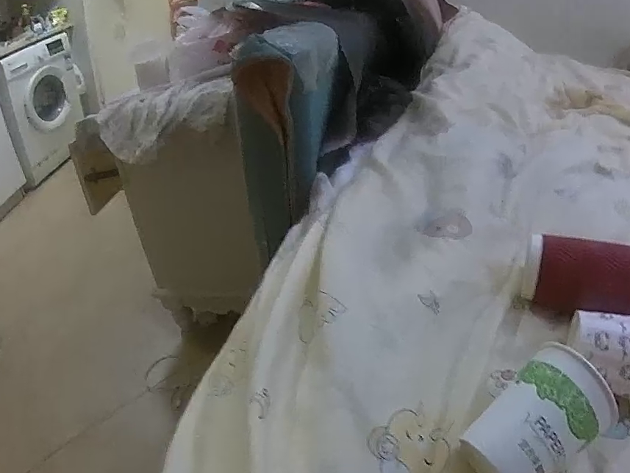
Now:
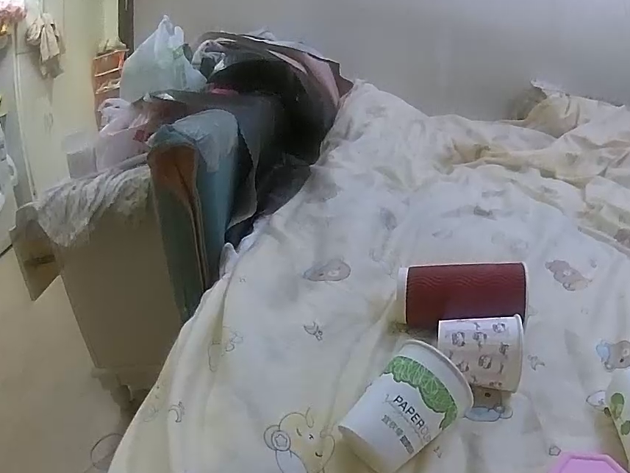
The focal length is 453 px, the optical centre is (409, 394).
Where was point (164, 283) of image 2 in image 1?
[242, 209]
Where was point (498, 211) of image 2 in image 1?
[617, 171]
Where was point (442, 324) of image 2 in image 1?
[582, 317]
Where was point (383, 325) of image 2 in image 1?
[506, 300]
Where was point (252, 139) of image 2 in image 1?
[354, 58]
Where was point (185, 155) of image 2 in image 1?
[277, 71]
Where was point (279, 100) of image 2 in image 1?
[378, 19]
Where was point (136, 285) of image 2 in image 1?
[208, 206]
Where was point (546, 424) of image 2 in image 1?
out of view
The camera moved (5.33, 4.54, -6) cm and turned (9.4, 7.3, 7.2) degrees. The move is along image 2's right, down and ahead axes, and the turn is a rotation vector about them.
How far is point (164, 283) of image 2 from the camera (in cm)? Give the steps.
Match in image 1: (242, 209)
Lens distortion: too large to triangulate
Depth by eye ~ 73.0 cm
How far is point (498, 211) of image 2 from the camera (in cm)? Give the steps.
Match in image 1: (617, 171)
Lens distortion: too large to triangulate
Depth by eye ~ 77.5 cm
